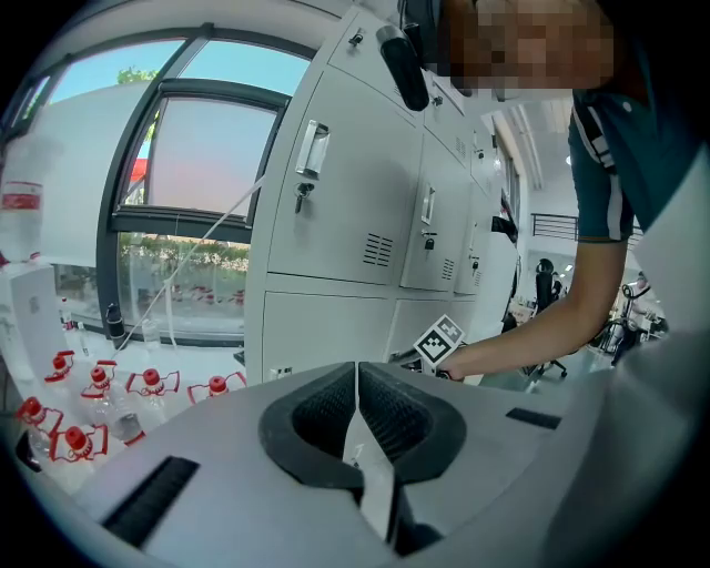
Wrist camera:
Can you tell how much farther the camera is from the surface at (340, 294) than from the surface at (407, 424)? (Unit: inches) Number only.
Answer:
10.3
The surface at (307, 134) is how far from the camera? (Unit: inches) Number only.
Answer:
8.9
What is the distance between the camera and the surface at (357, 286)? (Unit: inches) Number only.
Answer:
13.5
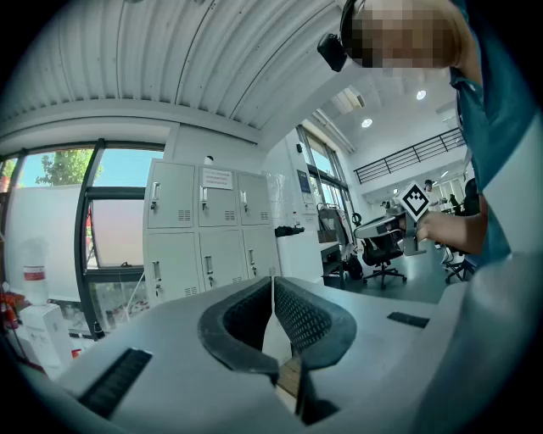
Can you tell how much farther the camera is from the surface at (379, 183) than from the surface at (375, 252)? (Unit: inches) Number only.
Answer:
135.2
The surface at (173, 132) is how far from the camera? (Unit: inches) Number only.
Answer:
44.6
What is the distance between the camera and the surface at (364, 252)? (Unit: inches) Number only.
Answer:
69.2
